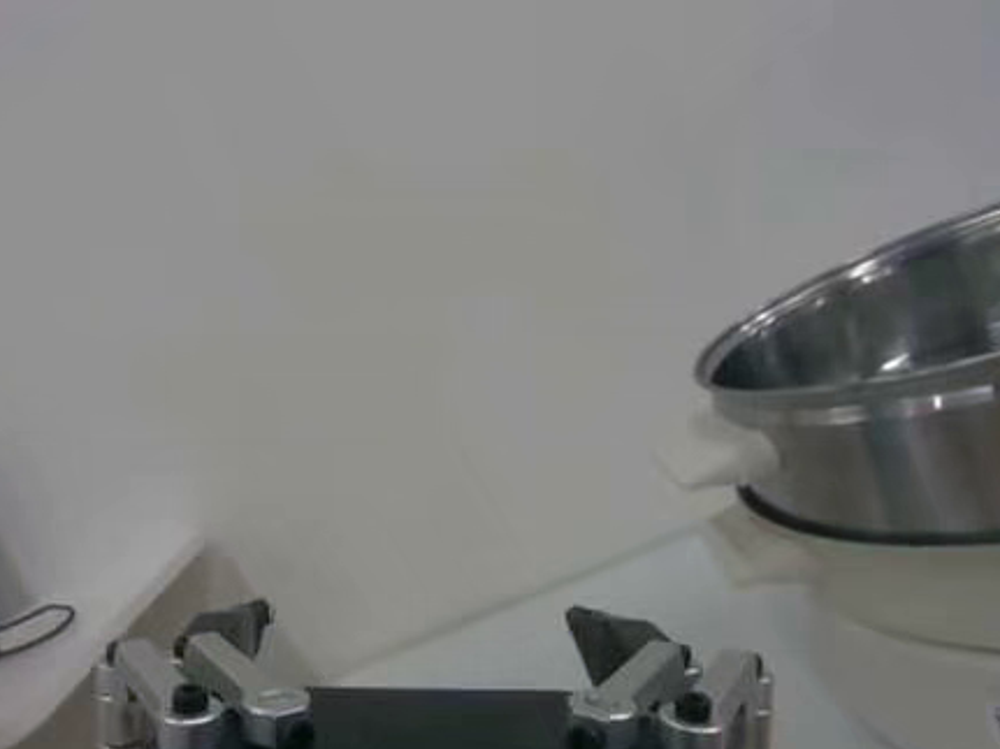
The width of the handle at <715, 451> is 1.8 inches.
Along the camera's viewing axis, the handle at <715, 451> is 15.0 inches out.
